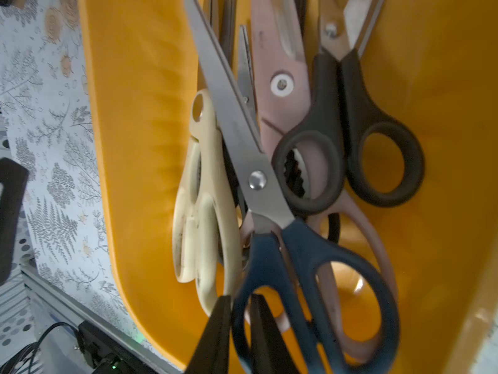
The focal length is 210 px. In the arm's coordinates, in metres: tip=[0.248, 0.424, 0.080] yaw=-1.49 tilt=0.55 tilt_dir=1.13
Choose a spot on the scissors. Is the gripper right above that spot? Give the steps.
Scissors: pixel (349, 118)
Spot straight below the gripper: (241, 306)
Error right in the picture: about 0.036 m
Error up in the picture: about 0.076 m
Picture right, in the arm's axes = (cos(yaw), sin(yaw)) = (cos(-1.49), sin(-1.49)) = (0.081, -0.997)
Picture up, in the arm's axes = (-sin(yaw), cos(yaw)) = (0.997, 0.081)
Move = error right * picture right + error up * picture up = 0.036 * (0.081, -0.997) + 0.076 * (0.997, 0.081) = (0.079, -0.030) m
Target = tip + move = (0.248, 0.424) + (0.079, -0.030) = (0.327, 0.394) m
Distance to move = sqrt(0.079^2 + (-0.030)^2) = 0.085 m
Lined up (within 0.02 m)? 0.085 >= 0.02, so no
